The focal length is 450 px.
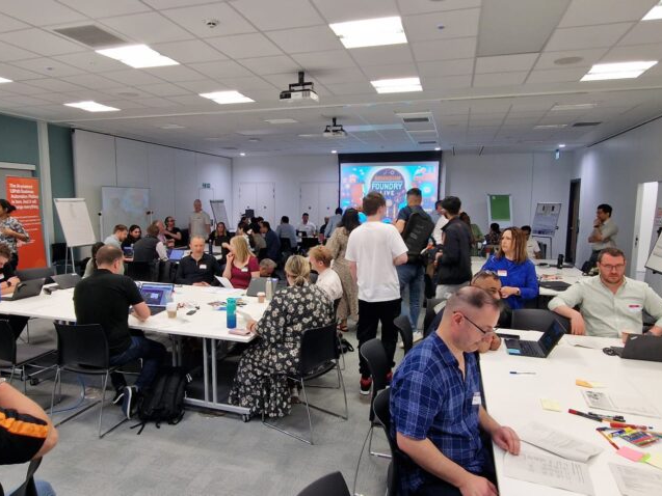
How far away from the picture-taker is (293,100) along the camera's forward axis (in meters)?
5.00

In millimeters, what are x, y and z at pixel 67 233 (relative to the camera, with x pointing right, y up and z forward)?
(-4849, 259, 8126)

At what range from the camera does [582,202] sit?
37.5ft

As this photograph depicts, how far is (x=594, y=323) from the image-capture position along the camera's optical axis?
326 centimetres

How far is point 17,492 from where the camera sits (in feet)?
5.37

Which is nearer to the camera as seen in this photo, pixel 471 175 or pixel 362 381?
pixel 362 381

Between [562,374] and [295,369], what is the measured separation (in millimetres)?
1701

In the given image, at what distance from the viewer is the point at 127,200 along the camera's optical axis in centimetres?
990

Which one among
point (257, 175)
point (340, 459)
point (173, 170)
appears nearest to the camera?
point (340, 459)

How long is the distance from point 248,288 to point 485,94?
408cm

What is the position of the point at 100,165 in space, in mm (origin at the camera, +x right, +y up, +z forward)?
(-4845, 1735, 9298)

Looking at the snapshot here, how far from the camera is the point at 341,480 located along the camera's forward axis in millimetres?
1346

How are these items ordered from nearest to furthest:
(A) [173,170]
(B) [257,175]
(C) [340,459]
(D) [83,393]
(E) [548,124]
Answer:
(C) [340,459], (D) [83,393], (E) [548,124], (A) [173,170], (B) [257,175]

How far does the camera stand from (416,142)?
11.1 metres

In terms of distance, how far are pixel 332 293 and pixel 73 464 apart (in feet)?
7.57

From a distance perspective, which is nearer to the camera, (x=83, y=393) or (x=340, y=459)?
(x=340, y=459)

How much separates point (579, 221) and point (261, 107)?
897 centimetres

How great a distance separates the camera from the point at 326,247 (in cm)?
465

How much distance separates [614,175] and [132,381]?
31.1 feet

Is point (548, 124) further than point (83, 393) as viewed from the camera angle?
Yes

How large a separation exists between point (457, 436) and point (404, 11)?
9.60 ft

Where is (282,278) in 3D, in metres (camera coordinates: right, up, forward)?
(-0.90, -0.56, 8.13)

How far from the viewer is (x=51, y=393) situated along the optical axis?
13.0 ft
